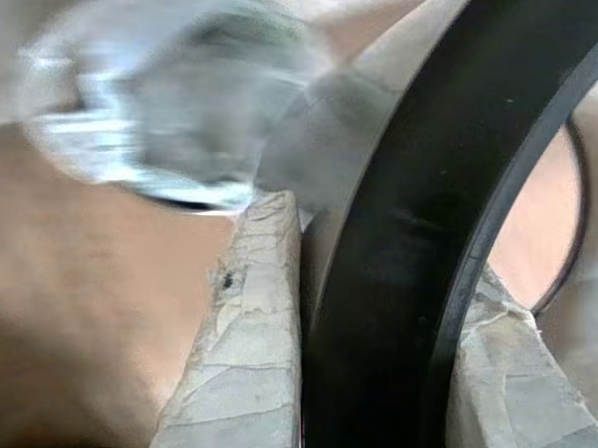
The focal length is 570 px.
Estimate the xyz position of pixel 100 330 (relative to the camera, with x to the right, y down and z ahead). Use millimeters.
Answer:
(-282, 153, 802)

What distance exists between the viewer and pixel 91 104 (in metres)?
0.481

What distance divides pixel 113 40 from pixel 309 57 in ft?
0.571

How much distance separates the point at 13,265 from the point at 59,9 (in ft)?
1.125

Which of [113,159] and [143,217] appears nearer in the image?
[113,159]

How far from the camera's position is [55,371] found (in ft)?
2.587

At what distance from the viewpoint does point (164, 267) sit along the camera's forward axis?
0.822 metres

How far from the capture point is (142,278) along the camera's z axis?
2.668 ft

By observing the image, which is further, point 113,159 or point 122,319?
point 122,319

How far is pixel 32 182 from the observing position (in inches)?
29.74

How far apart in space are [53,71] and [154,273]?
38.5 cm

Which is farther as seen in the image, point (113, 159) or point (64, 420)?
point (64, 420)

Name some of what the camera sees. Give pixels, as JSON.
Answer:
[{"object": "broad black ring", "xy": [410, 191]}]

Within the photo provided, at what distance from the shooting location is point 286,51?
1.736ft

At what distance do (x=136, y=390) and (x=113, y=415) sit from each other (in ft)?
0.159

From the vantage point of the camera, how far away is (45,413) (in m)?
0.789

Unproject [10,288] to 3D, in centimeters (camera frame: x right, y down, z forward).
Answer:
(-38.7, 8.7, 75.9)

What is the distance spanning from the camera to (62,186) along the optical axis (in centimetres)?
76.7
